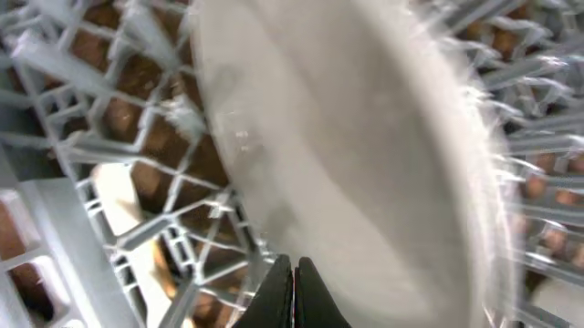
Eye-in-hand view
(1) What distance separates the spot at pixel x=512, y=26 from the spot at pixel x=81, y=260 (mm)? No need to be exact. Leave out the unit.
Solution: 380
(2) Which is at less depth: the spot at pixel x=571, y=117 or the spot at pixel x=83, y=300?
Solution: spot at pixel x=83, y=300
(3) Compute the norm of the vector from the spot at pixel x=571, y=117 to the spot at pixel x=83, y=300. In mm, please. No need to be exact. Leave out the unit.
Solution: 403
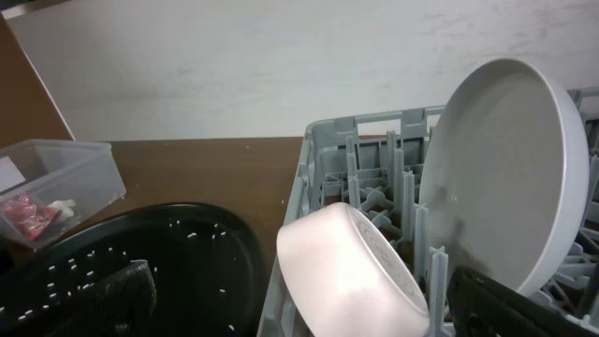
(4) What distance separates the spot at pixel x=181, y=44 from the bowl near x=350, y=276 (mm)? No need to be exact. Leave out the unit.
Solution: 675
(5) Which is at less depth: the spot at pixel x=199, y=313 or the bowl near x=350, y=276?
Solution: bowl near x=350, y=276
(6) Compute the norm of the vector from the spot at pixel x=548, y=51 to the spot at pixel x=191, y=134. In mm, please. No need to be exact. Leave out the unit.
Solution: 748
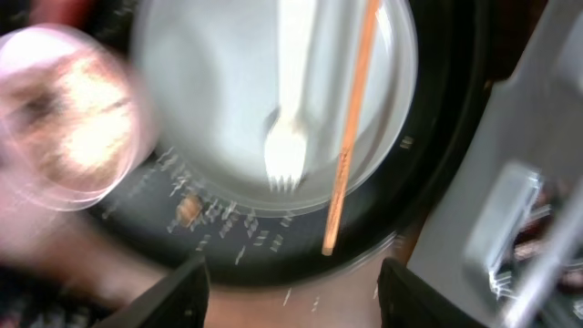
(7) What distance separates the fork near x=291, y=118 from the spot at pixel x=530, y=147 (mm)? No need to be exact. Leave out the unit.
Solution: 136
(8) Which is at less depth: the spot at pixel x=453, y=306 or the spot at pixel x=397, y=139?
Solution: spot at pixel x=453, y=306
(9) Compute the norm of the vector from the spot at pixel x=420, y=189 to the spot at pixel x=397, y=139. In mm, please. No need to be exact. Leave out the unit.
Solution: 38
